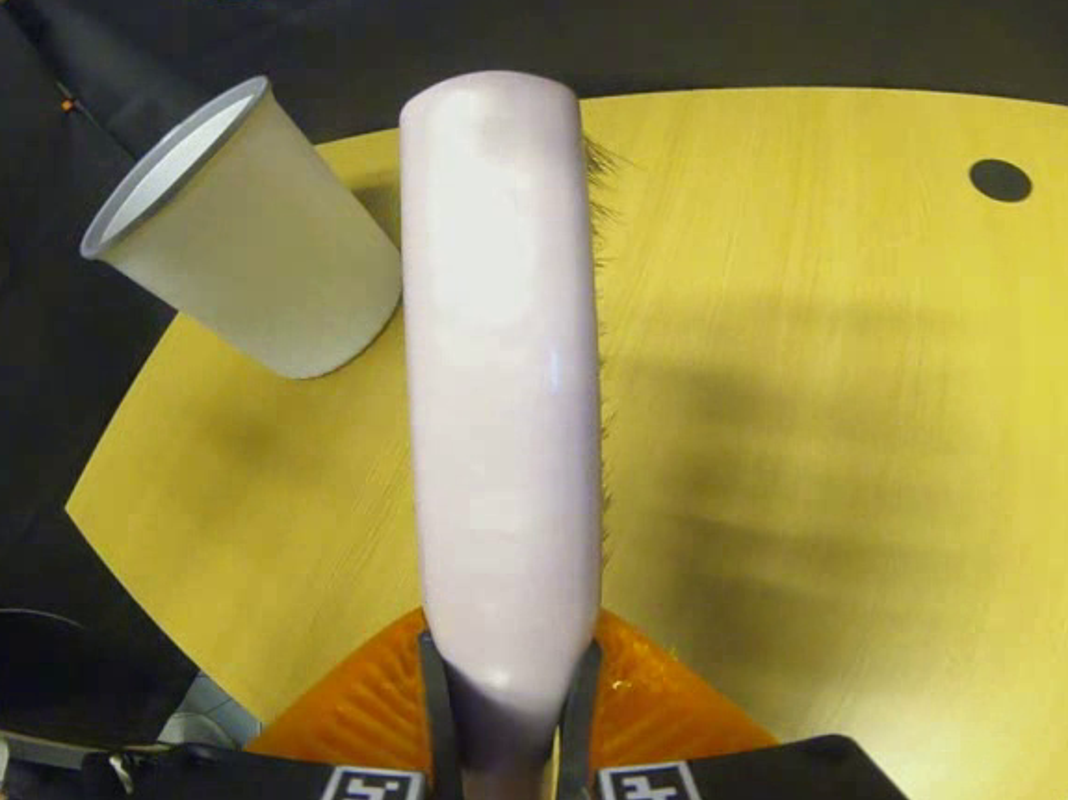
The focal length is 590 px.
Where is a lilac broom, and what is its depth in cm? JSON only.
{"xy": [504, 370], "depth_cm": 10.0}
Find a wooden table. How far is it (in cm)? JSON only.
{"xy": [894, 425], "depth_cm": 28.8}
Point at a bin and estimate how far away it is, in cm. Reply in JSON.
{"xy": [244, 231], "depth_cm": 42.5}
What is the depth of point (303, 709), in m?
0.086
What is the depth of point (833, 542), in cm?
27.4
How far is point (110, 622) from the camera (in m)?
1.098
